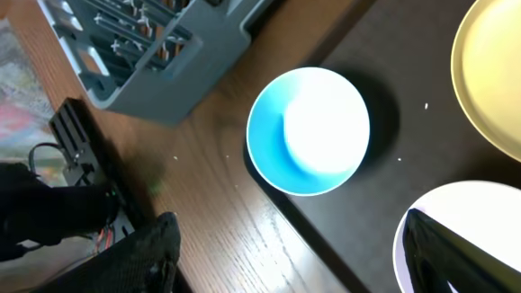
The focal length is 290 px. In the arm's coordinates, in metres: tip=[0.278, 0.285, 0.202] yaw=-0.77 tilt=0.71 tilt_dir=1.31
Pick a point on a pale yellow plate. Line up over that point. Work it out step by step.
Pale yellow plate: pixel (515, 42)
Going straight down, the gripper lands at: (368, 200)
Offset right in the image ≈ 0.131 m
Offset up in the image ≈ 0.139 m
Image right, in the arm's axes = (cos(yaw), sin(yaw)) = (cos(-0.77), sin(-0.77)) = (0.718, -0.696)
Image up, in the arm's axes = (-sin(yaw), cos(yaw)) = (0.696, 0.718)
Move = offset right × image right + offset up × image up = 0.131 × (0.718, -0.696) + 0.139 × (0.696, 0.718) = (0.191, 0.009) m
Goal = tip + move = (0.278, 0.285) + (0.191, 0.009) = (0.469, 0.294) m
Length of the move = √(0.191² + 0.009²) = 0.191 m
Lined up before moving (within 0.02 m)? 0.191 ≥ 0.02, so no
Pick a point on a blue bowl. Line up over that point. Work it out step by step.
Blue bowl: pixel (309, 83)
Going straight down, the gripper lands at: (368, 200)
Offset right in the image ≈ -0.049 m
Offset up in the image ≈ 0.115 m
Image right, in the arm's axes = (cos(yaw), sin(yaw)) = (cos(-0.77), sin(-0.77)) = (0.718, -0.696)
Image up, in the arm's axes = (-sin(yaw), cos(yaw)) = (0.696, 0.718)
Move = offset right × image right + offset up × image up = -0.049 × (0.718, -0.696) + 0.115 × (0.696, 0.718) = (0.045, 0.117) m
Goal = tip + move = (0.278, 0.285) + (0.045, 0.117) = (0.323, 0.402) m
Length of the move = √(0.045² + 0.117²) = 0.125 m
Lined up before moving (within 0.02 m)? 0.125 ≥ 0.02, so no
